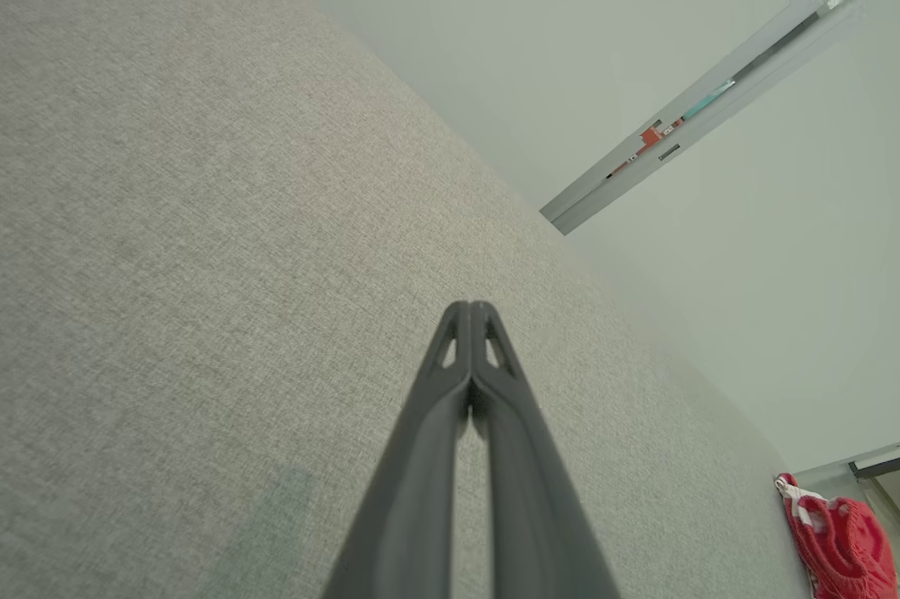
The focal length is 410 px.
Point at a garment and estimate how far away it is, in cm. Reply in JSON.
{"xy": [844, 547], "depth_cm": 39.8}
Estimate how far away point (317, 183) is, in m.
0.23
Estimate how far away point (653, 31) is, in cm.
58.0
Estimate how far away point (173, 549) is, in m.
0.12
